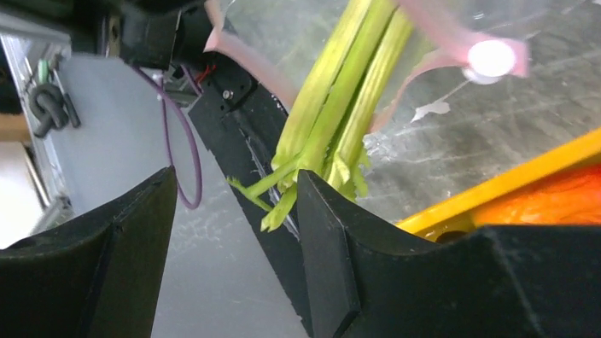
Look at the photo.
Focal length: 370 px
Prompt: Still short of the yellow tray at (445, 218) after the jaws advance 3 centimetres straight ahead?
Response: yes

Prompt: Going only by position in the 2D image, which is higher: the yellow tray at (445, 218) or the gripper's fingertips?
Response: the gripper's fingertips

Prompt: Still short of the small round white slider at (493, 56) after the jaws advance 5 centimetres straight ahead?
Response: no

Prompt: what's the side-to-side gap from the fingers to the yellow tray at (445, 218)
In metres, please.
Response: right: 0.145 metres

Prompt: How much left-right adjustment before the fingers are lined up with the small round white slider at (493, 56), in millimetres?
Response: right: 99 millimetres

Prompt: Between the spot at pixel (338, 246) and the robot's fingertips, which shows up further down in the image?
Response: the spot at pixel (338, 246)

